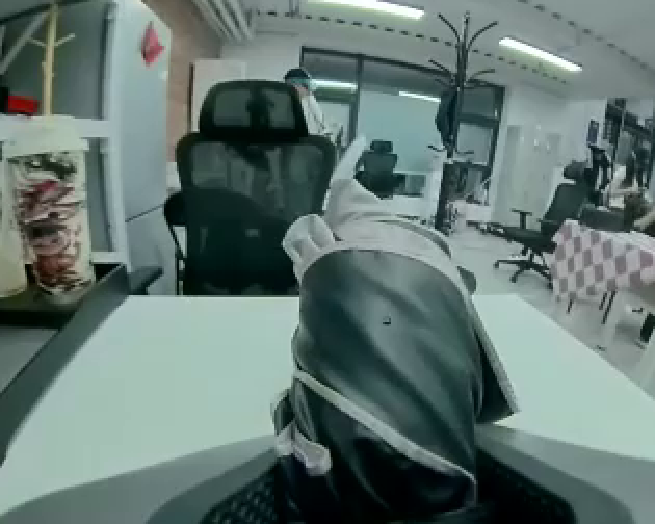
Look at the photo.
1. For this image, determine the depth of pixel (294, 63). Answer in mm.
~4295 mm.
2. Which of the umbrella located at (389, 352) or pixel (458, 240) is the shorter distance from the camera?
The umbrella located at (389, 352).
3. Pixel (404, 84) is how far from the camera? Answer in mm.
~4557 mm.
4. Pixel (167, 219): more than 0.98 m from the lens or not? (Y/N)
Y.
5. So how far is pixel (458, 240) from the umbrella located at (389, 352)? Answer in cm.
~436.5 cm.
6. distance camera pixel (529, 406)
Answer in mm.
~228 mm.
